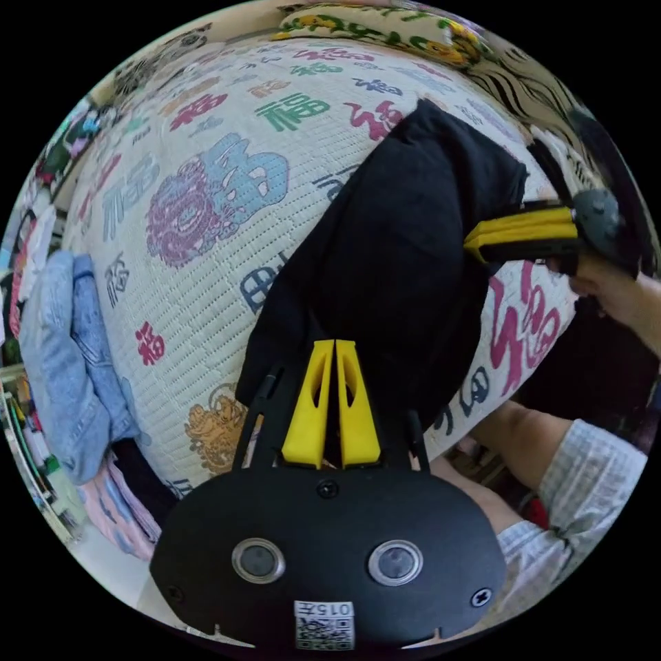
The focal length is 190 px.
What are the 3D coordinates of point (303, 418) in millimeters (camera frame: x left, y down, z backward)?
(12, 32, -73)

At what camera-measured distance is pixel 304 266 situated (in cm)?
13.5

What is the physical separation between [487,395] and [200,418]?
274mm

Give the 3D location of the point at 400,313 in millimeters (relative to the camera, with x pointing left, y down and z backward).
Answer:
(-51, -18, -139)

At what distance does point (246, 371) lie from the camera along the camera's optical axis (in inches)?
5.30

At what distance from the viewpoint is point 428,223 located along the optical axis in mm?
128

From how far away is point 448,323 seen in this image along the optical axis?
0.140m

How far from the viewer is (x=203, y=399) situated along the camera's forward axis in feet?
0.452

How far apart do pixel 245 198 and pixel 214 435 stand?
205 mm

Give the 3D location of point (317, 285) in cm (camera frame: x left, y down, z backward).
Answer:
(1.1, -3.9, -13.9)

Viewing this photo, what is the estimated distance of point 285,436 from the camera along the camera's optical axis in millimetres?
65

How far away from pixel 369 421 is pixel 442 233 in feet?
0.496

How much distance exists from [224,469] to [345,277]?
0.668 feet

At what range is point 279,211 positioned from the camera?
0.128 m

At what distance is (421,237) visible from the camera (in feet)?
0.424

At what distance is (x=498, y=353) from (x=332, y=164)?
0.235 meters

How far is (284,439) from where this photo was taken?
0.064 m
